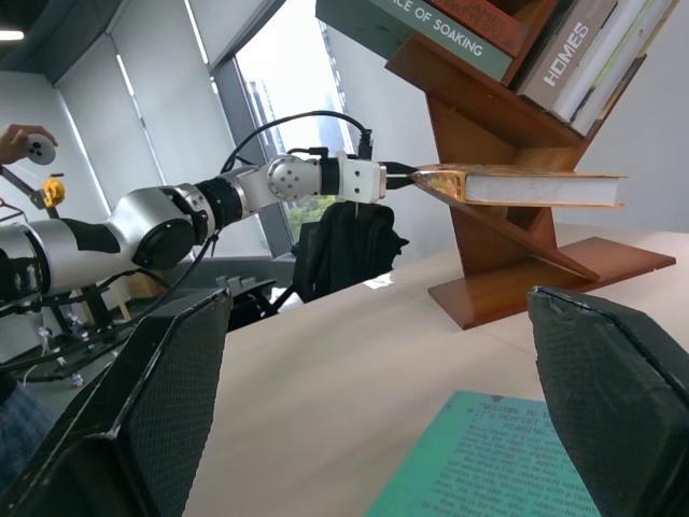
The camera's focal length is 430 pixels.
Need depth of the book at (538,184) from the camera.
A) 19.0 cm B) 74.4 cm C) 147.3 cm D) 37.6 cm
D

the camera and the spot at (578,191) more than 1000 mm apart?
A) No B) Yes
A

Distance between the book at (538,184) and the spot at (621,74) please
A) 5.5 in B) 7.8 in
B

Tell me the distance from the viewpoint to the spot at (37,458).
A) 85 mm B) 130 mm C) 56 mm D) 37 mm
C

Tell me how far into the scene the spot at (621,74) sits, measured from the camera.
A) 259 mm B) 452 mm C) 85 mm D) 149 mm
B

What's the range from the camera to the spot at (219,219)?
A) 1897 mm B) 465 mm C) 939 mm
B

